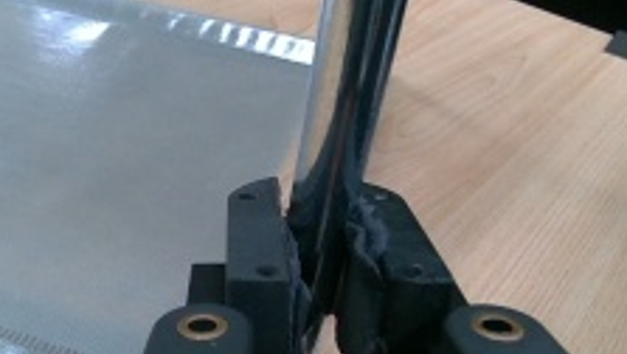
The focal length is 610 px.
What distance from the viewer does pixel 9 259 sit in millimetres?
196

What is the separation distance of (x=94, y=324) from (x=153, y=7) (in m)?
0.25

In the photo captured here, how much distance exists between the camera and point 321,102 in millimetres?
87

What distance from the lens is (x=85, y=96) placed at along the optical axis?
0.29 meters

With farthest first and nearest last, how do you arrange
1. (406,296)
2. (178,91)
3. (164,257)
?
(178,91) → (164,257) → (406,296)

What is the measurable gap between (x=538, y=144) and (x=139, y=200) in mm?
204

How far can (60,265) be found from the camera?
198 millimetres

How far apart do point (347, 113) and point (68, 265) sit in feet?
0.49

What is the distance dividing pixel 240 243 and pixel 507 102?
0.980 ft

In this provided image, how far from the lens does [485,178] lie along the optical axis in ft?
0.95

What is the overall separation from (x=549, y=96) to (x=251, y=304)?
33.5 centimetres

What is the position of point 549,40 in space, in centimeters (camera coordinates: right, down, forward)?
(16.2, -9.3, 44.9)

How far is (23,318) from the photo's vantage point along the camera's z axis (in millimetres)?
178

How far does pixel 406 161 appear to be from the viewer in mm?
289

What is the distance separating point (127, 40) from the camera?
0.34 meters

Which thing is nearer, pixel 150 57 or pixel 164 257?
pixel 164 257

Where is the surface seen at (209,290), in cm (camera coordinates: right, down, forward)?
(-1.6, 1.7, 8.9)

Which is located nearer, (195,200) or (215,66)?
(195,200)

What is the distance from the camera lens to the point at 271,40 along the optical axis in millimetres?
366

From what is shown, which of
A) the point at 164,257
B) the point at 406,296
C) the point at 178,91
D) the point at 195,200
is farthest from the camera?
the point at 178,91

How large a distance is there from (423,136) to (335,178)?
226 millimetres

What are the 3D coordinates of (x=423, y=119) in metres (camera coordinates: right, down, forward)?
(0.055, -0.029, 0.325)
